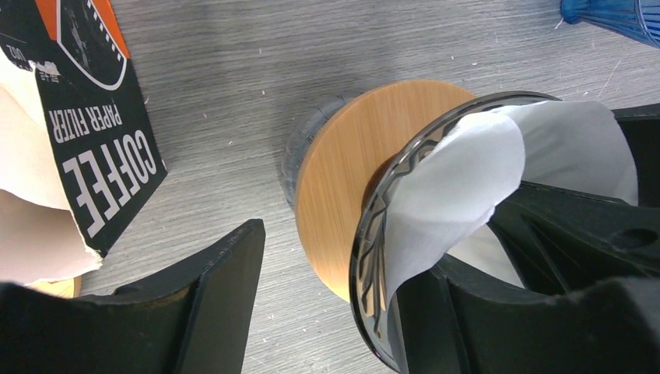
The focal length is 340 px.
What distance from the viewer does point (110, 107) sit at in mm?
163

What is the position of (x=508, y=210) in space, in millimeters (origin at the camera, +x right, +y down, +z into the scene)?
(68, 8, 127)

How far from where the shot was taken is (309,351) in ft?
0.988

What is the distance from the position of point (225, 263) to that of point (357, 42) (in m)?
0.202

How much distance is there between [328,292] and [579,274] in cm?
21.3

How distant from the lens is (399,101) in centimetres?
15.1

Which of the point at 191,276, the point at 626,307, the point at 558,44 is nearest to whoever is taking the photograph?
the point at 626,307

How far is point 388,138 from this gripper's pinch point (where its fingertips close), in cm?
5.1

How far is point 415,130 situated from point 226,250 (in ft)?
0.329

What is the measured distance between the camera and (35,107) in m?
0.105

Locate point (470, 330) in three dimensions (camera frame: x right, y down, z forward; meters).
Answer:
(0.027, 0.028, 0.065)

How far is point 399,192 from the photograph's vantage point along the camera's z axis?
0.101 m

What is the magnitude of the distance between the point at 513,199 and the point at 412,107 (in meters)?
0.059

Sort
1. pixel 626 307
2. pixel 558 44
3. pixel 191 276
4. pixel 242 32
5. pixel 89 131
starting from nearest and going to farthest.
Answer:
pixel 626 307, pixel 191 276, pixel 89 131, pixel 242 32, pixel 558 44

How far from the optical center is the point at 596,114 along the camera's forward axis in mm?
105

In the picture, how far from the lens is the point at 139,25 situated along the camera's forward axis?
0.207 m

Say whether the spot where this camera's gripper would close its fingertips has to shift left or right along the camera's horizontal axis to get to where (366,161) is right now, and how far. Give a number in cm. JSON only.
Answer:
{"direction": "right", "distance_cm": 1.9}

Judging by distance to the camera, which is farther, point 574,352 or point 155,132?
point 155,132

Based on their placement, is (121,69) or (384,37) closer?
(121,69)

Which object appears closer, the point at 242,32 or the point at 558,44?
the point at 242,32

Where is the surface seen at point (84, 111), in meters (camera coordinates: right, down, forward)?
(-0.100, -0.032, 0.136)

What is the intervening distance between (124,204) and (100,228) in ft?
0.091

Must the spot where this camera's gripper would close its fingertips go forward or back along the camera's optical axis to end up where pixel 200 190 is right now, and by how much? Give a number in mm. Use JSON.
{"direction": "forward", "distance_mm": 92}

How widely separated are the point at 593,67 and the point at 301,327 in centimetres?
35.5

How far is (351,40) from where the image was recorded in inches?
9.59

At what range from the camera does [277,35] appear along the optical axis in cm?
22.9

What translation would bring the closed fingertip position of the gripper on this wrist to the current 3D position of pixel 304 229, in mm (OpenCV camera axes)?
(-9, 1, 7)
